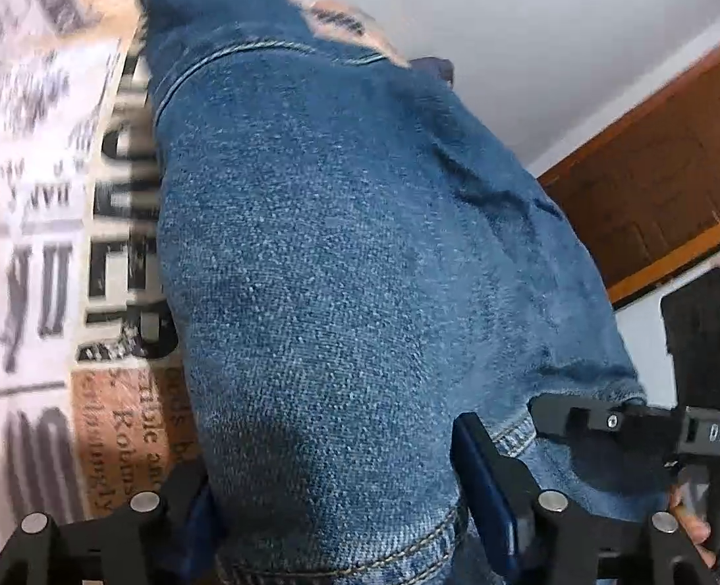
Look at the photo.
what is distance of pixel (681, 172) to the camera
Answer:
approx. 135.2 cm
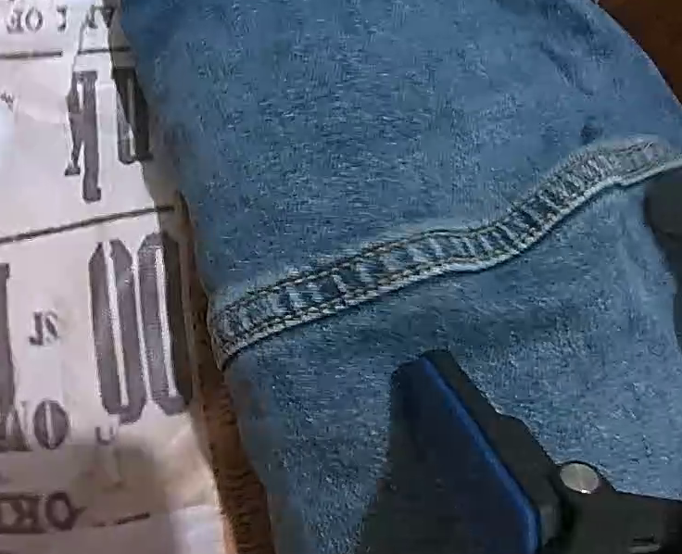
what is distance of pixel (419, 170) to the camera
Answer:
approx. 14.7 cm
